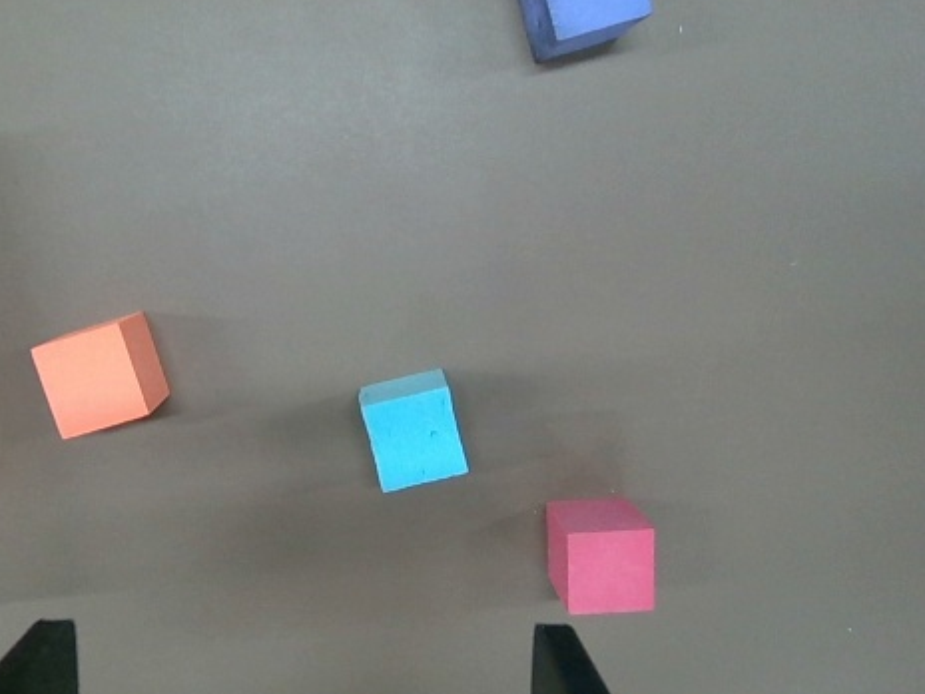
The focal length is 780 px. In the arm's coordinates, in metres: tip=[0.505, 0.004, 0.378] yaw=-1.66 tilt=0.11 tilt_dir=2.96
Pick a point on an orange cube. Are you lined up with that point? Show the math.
Orange cube: pixel (100, 371)
Spot straight below the gripper: (347, 332)
Gap right in the image ≈ -0.155 m
Gap up in the image ≈ -0.012 m
Image right, in the arm's axes = (cos(yaw), sin(yaw)) = (cos(-1.66), sin(-1.66)) = (-0.089, -0.996)
Image up, in the arm's axes = (-sin(yaw), cos(yaw)) = (0.996, -0.089)
Move = gap right × image right + gap up × image up = -0.155 × (-0.089, -0.996) + (-0.012) × (0.996, -0.089) = (0.002, 0.155) m
New position = tip + move = (0.505, 0.004) + (0.002, 0.155) = (0.507, 0.159) m
Distance to move = √(0.002² + 0.155²) = 0.155 m
Lined up (within 0.02 m)? 0.155 ≥ 0.02, so no
